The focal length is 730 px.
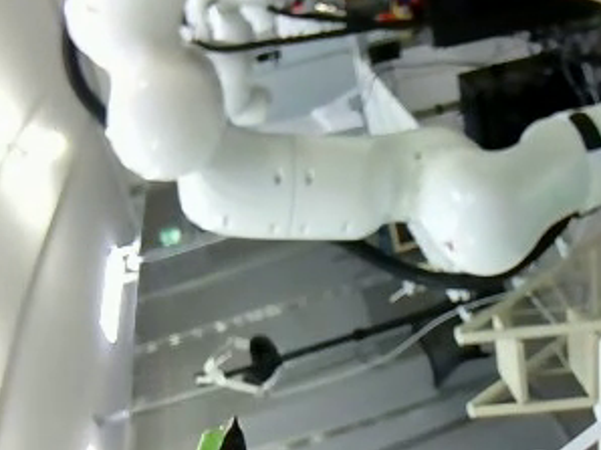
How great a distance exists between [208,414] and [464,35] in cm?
282.0

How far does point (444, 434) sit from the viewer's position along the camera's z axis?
3610mm

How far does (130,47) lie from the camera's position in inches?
26.20

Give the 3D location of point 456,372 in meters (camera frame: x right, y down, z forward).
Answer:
(0.836, 0.800, 3.886)

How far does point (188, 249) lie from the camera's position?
16.762 ft

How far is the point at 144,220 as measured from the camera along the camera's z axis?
5.428m

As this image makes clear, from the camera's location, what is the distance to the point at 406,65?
2.971m

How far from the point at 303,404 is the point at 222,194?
10.965ft

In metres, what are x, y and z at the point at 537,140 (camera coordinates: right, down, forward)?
(0.255, -0.093, 0.769)

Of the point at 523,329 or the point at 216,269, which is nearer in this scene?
the point at 523,329

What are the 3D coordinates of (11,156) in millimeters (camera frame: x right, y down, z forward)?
(-1467, -344, 3535)

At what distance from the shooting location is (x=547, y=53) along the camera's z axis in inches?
107.55

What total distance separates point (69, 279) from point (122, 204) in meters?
1.478

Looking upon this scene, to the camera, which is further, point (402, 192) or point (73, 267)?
point (73, 267)

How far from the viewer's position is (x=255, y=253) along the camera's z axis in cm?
491.7

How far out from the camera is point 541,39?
8.935 feet

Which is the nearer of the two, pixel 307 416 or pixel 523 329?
pixel 523 329

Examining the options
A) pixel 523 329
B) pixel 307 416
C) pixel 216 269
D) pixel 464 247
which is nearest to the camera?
pixel 464 247

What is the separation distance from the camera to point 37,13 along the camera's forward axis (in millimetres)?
4468

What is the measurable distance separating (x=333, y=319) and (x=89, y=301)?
56.21 inches

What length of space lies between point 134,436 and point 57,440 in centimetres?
92.4

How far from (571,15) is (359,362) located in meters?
2.597

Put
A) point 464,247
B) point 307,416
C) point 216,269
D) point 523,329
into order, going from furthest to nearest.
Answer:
point 216,269, point 307,416, point 523,329, point 464,247
